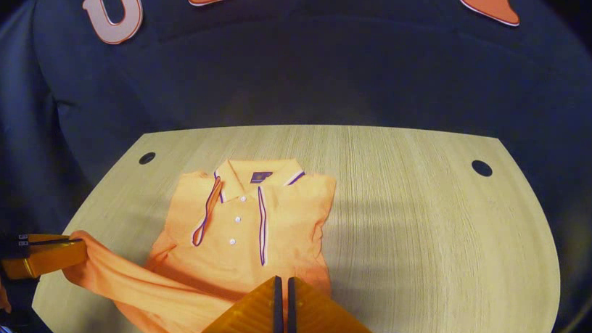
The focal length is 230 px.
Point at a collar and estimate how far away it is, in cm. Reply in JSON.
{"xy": [234, 172], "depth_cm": 45.3}
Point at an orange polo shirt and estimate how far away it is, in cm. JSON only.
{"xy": [240, 237], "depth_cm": 33.9}
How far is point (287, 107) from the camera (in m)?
0.53
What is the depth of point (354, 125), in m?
0.54
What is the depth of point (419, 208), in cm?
33.1
